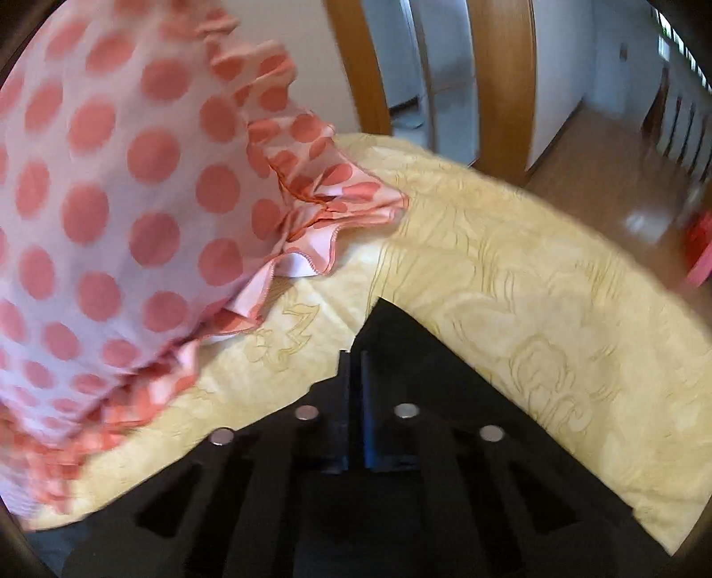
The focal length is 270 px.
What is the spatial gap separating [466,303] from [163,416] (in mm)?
179

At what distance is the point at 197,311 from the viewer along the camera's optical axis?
0.441 feet

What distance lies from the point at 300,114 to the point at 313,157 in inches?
1.57

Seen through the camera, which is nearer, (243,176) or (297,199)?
(243,176)

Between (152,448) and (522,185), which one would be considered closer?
(152,448)

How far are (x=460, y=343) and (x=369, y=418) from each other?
0.193ft

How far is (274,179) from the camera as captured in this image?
156mm

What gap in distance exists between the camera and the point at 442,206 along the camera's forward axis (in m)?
0.16

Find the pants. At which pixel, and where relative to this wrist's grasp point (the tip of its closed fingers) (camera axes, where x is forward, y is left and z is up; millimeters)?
[392,329], offset (-11, -15, 19)

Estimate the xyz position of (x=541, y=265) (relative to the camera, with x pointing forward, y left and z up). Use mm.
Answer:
(122, -99, 13)

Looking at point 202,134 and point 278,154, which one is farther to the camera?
point 278,154

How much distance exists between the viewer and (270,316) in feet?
0.47

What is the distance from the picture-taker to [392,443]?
64mm

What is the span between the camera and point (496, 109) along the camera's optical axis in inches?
37.26

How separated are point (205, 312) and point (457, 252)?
142 mm

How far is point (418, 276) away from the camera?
0.13 m

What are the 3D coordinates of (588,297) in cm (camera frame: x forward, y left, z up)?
(10.5, -12.3, -0.4)

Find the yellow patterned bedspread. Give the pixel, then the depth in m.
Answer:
(534,289), 0.116 m

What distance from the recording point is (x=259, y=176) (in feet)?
0.47
